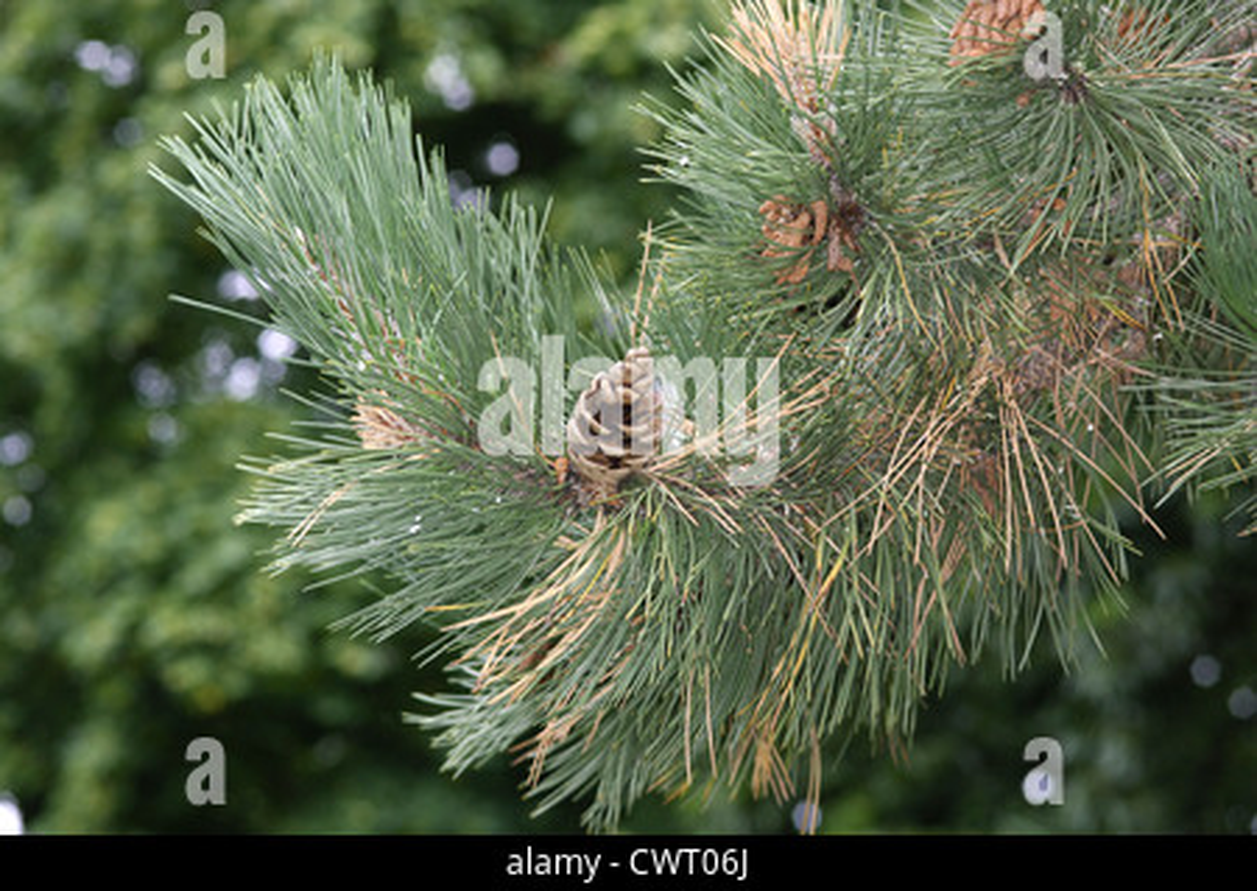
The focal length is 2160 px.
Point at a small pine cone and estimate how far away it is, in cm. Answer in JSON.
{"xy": [615, 425], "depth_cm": 80.7}
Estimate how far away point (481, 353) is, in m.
0.803
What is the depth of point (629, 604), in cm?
84.4
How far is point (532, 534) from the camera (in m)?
0.841
